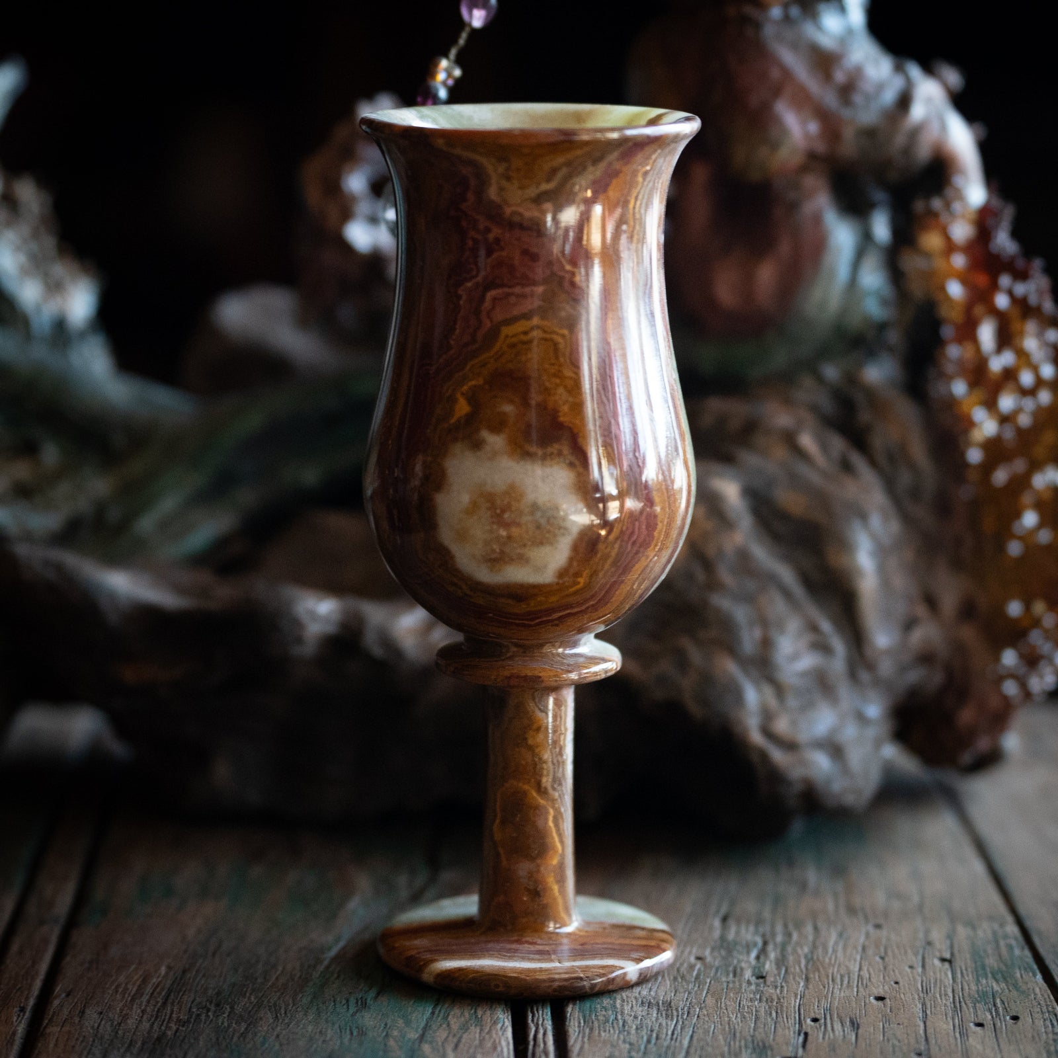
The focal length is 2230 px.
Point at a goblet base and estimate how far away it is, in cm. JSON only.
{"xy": [527, 955], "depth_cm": 44.6}
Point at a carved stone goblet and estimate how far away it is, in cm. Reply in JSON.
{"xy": [527, 491], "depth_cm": 41.9}
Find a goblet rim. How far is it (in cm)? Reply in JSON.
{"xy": [531, 122], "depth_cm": 43.9}
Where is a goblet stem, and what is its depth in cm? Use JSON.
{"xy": [529, 812], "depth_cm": 44.8}
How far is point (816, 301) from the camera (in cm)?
58.0
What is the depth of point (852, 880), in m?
0.51
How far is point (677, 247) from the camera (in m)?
0.58
